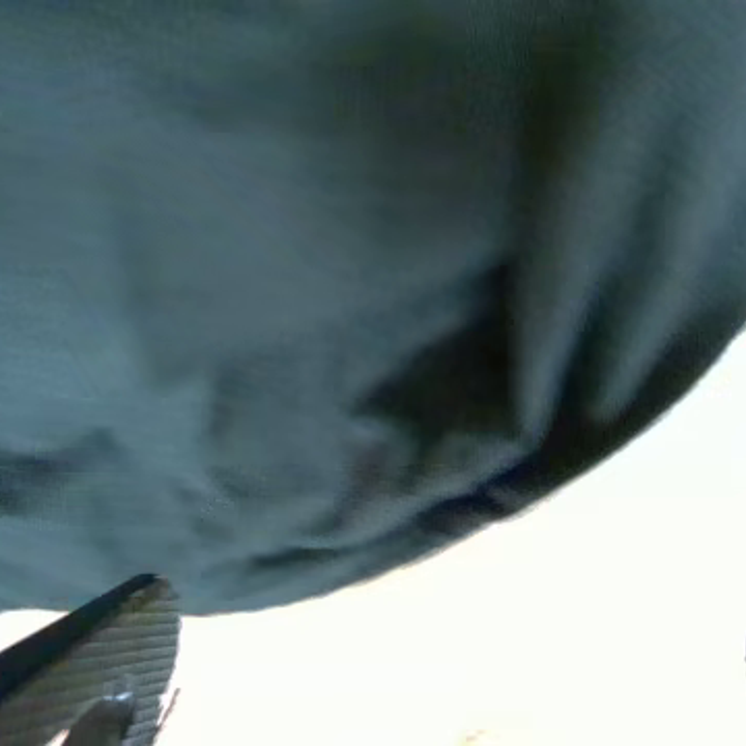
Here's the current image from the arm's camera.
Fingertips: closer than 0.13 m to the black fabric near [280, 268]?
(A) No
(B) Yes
B
